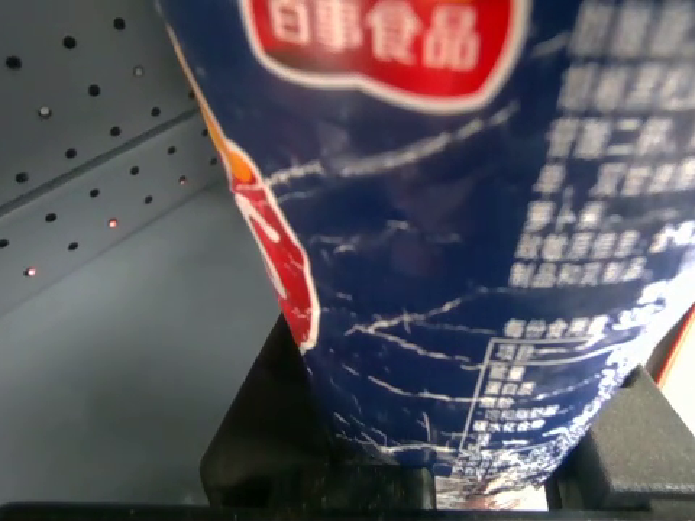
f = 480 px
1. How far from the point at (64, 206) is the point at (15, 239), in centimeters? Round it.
3
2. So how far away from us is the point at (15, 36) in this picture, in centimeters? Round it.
21
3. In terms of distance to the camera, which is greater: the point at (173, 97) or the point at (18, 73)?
point at (173, 97)
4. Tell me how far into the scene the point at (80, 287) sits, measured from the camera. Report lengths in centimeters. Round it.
29
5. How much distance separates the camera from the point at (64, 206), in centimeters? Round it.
27
